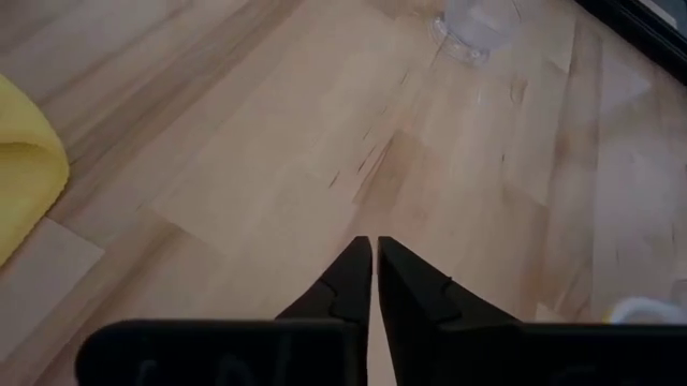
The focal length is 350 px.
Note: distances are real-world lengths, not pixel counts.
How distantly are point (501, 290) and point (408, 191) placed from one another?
88mm

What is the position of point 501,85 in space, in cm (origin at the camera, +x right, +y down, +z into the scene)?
(14.4, -10.3, 31.8)

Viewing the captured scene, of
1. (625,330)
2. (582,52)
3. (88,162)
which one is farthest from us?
(582,52)

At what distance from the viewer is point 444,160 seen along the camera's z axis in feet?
0.829

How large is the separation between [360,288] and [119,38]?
0.686 feet

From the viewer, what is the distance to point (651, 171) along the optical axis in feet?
1.173

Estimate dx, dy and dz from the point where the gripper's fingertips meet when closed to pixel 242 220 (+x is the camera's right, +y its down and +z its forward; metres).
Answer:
(-0.064, -0.007, 0.070)

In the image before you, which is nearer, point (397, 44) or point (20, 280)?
point (20, 280)

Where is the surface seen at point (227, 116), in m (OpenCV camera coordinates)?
(-0.069, -0.047, 0.200)

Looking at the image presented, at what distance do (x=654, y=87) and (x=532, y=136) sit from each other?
280 millimetres

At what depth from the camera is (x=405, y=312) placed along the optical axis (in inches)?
2.99

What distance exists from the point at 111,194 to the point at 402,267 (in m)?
0.147

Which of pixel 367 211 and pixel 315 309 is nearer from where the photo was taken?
pixel 315 309

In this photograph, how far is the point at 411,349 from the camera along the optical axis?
0.073 m

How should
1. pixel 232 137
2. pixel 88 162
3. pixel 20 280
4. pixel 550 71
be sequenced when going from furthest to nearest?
pixel 550 71 → pixel 232 137 → pixel 88 162 → pixel 20 280

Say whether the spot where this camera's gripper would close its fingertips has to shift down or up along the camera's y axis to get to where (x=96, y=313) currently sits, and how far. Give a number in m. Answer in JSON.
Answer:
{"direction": "down", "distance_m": 0.029}

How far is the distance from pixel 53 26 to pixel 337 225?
185 mm

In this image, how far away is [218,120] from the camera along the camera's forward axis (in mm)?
197

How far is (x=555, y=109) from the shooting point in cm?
33.6

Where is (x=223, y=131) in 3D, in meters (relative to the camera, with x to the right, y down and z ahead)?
(-0.069, -0.037, 0.196)

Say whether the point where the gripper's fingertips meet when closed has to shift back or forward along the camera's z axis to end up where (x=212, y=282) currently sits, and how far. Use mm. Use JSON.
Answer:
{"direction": "forward", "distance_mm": 53}

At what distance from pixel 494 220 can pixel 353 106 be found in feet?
0.421

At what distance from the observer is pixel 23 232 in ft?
0.456

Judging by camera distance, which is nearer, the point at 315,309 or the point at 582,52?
the point at 315,309

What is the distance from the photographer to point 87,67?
0.181m

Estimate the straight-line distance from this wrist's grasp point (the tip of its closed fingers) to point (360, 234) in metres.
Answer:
0.093

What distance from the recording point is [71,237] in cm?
14.9
